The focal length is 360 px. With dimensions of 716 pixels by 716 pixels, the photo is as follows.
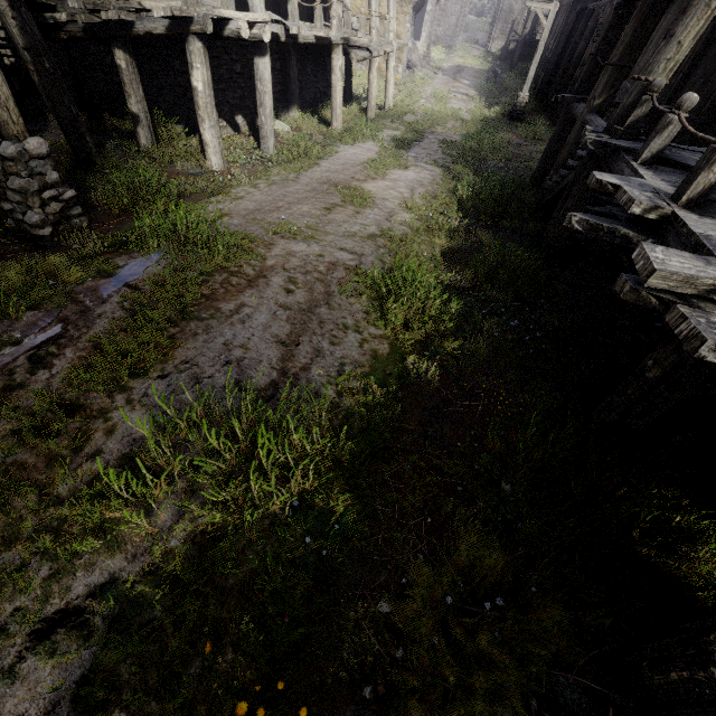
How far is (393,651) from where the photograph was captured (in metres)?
2.28

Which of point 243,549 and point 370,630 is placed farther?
point 243,549

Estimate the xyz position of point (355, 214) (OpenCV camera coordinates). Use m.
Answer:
(-0.06, -2.93, 7.31)

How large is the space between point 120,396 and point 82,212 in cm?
431

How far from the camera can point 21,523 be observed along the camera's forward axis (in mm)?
2453

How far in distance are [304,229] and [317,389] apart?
390 cm

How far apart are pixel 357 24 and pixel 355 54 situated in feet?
48.3

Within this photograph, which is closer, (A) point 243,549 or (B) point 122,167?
(A) point 243,549

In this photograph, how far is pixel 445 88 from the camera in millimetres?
24469

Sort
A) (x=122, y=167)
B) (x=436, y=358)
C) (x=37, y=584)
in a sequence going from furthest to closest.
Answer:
(x=122, y=167), (x=436, y=358), (x=37, y=584)

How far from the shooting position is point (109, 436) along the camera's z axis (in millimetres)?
2998

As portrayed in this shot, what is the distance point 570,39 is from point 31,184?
30692 mm

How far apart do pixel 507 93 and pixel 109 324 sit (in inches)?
1298

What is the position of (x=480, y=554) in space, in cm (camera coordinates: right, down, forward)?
(90, 144, 262)

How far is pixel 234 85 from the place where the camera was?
11234 millimetres

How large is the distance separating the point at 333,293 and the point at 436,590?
3654 millimetres

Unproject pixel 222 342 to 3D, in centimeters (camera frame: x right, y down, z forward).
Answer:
(-151, -17, 398)

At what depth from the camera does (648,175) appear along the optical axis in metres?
4.39

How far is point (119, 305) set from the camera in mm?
4207

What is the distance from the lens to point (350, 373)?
3902mm

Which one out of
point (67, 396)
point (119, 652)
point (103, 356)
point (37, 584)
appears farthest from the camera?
point (103, 356)

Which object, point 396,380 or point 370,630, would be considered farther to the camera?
point 396,380

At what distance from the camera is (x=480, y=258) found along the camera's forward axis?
6.50 metres
